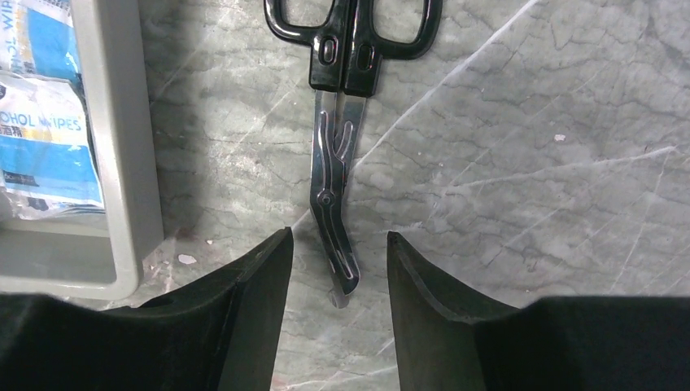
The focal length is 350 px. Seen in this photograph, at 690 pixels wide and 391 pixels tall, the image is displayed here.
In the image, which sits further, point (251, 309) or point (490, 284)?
point (490, 284)

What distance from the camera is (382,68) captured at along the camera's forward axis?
13.5 cm

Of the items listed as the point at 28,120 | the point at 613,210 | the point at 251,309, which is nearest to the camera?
the point at 251,309

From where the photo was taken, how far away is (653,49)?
0.13 m

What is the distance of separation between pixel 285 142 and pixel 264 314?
2.80 inches

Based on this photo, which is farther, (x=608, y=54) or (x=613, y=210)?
(x=613, y=210)

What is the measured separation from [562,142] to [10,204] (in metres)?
0.23

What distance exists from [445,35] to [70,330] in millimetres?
135

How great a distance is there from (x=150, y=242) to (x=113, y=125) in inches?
2.09

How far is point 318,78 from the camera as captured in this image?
13.3 centimetres

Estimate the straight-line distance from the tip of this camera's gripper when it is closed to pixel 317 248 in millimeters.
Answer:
17

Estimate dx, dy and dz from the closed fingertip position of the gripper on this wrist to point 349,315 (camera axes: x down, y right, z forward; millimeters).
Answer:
(41, 5, 25)

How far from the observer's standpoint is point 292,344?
0.18m

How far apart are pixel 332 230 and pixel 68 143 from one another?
0.11m

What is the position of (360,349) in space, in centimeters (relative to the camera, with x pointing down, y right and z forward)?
(8.0, 0.5, 18.1)

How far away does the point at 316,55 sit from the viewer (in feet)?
0.43

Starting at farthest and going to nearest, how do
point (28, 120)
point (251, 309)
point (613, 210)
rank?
point (613, 210)
point (28, 120)
point (251, 309)

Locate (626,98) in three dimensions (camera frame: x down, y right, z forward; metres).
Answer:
(-0.037, 0.107, 0.136)

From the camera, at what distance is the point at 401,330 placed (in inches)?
4.01

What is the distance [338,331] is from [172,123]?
12.4 cm

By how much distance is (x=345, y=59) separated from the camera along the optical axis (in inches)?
5.20

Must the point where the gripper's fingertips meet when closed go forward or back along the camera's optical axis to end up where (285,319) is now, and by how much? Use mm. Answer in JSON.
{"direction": "forward", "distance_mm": 27}

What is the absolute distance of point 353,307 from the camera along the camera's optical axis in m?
0.17

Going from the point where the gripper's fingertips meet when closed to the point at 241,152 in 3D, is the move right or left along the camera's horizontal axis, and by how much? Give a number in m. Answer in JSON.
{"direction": "left", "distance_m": 0.040}

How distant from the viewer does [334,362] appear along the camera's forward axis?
18.5cm

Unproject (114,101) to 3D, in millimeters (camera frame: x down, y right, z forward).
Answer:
(-29, -74, 109)

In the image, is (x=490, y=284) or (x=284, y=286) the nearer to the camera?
(x=284, y=286)
